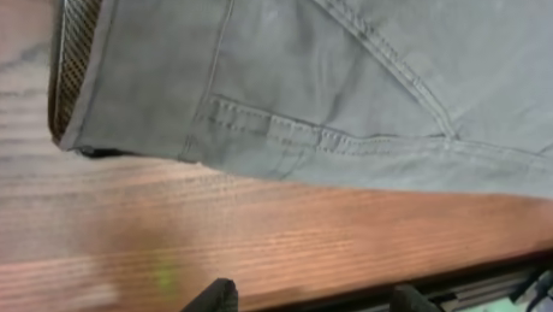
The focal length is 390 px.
Along the camera's viewing axis, the grey shorts @ x=411, y=52 is 19cm out.
The spot at pixel x=322, y=308 has a depth from the camera of 31cm.
From where the picture was taken, the spot at pixel x=231, y=175 is about 20cm away.
Seen from the camera, the spot at pixel x=9, y=63 lies at a depth of 14cm.
The camera is separated from the spot at pixel x=273, y=122 by 19cm.
The spot at pixel x=55, y=47 has a depth from the camera of 14cm.
